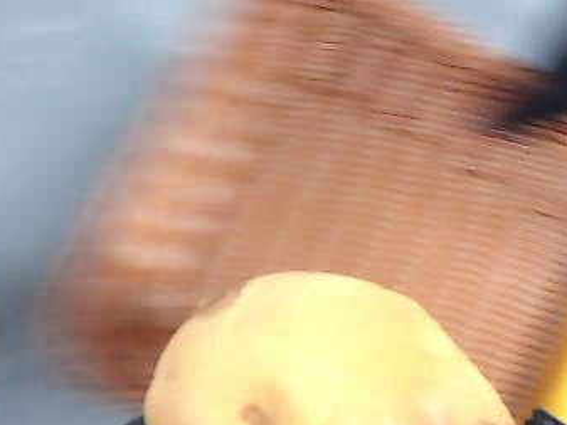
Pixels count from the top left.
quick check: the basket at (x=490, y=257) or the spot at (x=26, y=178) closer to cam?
The basket at (x=490, y=257)
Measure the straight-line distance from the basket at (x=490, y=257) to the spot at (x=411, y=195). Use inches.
2.1 inches
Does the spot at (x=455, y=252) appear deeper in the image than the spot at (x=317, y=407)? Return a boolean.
True
